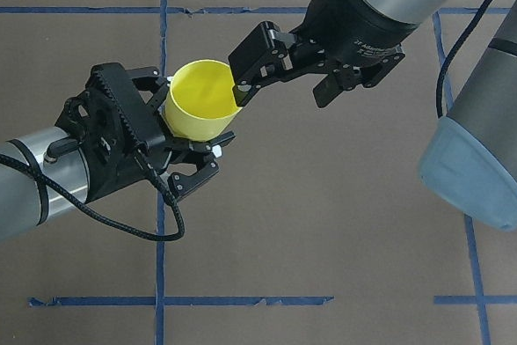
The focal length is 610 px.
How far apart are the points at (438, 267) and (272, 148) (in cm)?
25.2
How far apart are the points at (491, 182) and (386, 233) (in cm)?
42.7
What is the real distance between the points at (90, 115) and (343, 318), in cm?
45.4
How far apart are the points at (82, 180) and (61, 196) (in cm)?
2.1
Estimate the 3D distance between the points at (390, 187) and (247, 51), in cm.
40.2
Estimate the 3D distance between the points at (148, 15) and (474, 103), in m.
0.554
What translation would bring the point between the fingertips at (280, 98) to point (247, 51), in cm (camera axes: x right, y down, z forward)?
-4.1, -4.1, -8.3
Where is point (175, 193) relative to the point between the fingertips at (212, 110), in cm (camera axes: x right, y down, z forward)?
-3.9, 7.2, -8.9
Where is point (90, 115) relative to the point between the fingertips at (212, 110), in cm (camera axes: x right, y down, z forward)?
-10.8, -0.2, -14.9
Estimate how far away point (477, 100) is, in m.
0.401
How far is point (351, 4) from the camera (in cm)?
45.2
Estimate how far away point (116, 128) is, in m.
0.480
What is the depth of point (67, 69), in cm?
86.3
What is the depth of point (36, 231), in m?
0.785
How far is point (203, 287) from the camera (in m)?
0.763
